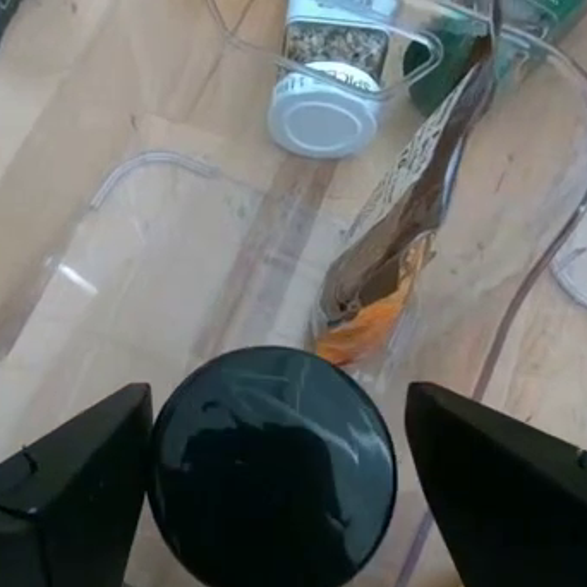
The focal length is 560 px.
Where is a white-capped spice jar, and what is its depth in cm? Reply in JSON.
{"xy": [335, 69], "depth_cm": 21.4}
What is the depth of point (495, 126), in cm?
25.0
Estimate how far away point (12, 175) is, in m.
0.252
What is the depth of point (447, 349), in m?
0.218
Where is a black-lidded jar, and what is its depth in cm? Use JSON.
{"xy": [270, 472], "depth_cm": 8.7}
